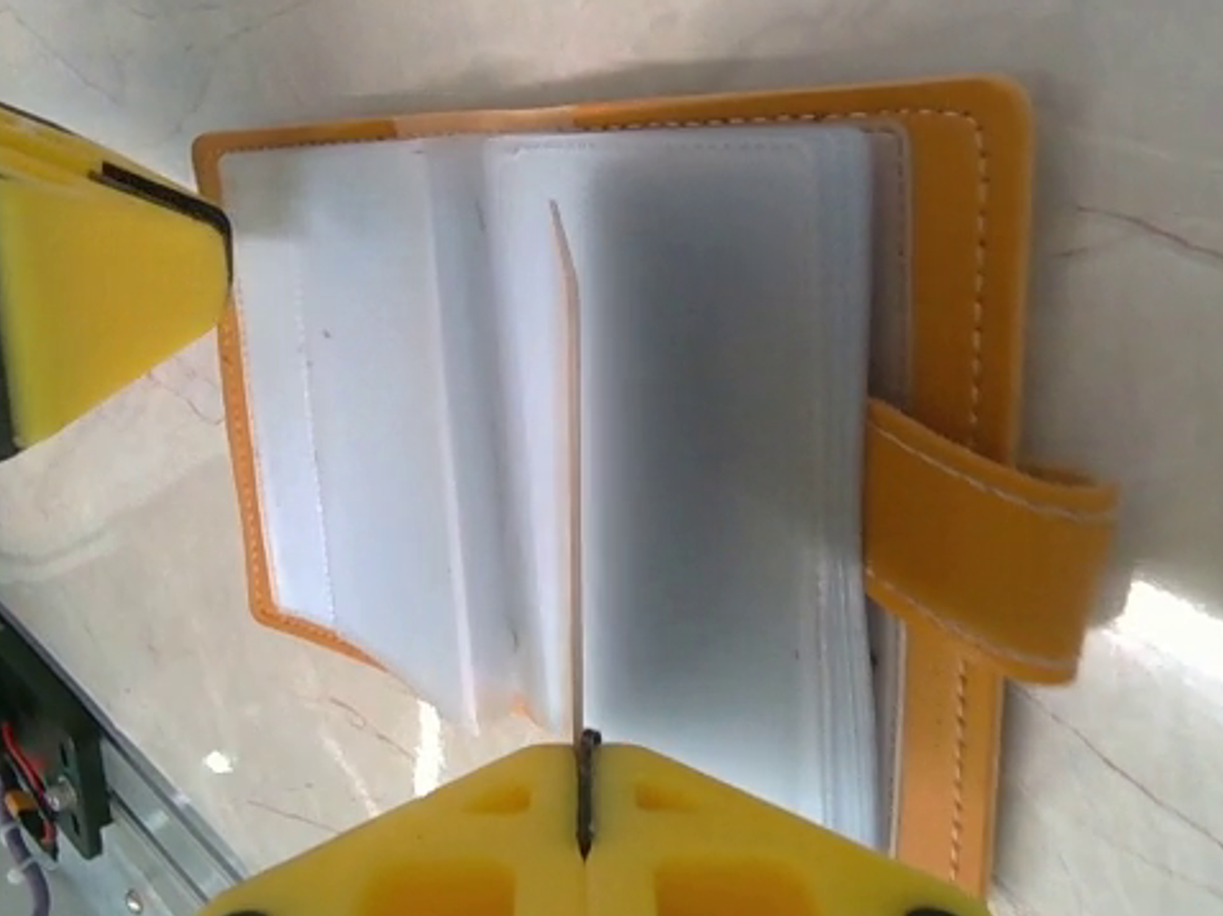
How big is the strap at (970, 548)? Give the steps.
True size ≈ 2.4 cm
Edge pixels: (866, 510), (1094, 594)
Size in pixels = sqrt((1094 - 866)^2 + (594 - 510)^2) = 243 px
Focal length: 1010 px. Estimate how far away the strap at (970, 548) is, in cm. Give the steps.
Depth = focal length * true size / size in pixels = 1010 * 2.4 / 243 = 10.0 cm
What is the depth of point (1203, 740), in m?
0.106
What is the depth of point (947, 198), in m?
0.100
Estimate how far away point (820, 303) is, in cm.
10.9
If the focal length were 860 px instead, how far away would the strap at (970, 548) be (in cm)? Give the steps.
Depth = focal length * true size / size in pixels = 860 * 2.4 / 243 = 8.5 cm
